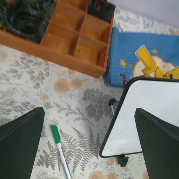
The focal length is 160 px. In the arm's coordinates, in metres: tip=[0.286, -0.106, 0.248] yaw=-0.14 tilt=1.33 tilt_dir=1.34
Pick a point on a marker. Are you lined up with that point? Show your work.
Marker: at (58, 149)
Where the gripper would land if lowered straight down: (52, 142)
Offset right in the image: about 0.014 m
Offset up in the image: about -0.014 m
Image right, in the arm's axes = (cos(yaw), sin(yaw)) = (cos(-0.14), sin(-0.14)) = (0.990, -0.140)
Image up, in the arm's axes = (-sin(yaw), cos(yaw)) = (0.140, 0.990)
Move = offset right * image right + offset up * image up = 0.014 * (0.990, -0.140) + (-0.014) * (0.140, 0.990) = (0.012, -0.016) m
Target = tip + move = (0.286, -0.106) + (0.012, -0.016) = (0.298, -0.122) m
Length of the move = sqrt(0.012^2 + (-0.016)^2) = 0.02000 m
Lined up (within 0.02 m)? 0.02000 >= 0.02, so no
